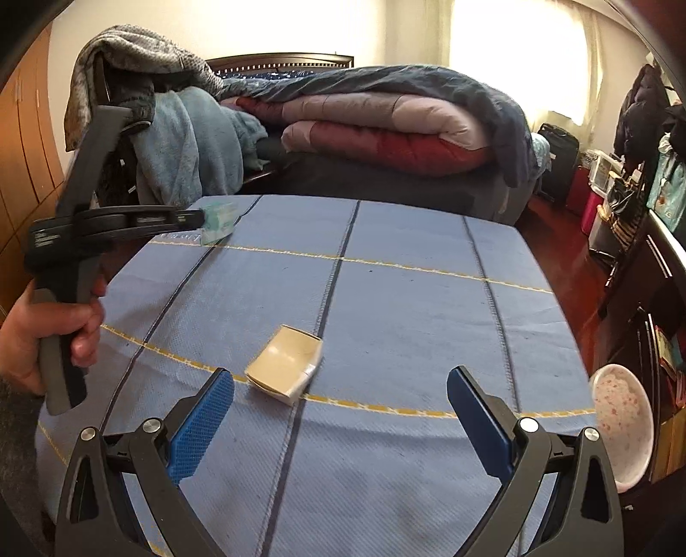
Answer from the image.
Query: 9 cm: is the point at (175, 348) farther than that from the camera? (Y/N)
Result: Y.
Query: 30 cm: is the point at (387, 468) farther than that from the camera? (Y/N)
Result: N.
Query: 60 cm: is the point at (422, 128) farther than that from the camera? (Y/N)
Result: N.
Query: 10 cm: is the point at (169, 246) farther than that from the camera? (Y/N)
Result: Y.
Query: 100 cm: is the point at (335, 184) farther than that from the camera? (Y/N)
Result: N.
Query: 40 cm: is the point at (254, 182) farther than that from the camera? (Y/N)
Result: Y.
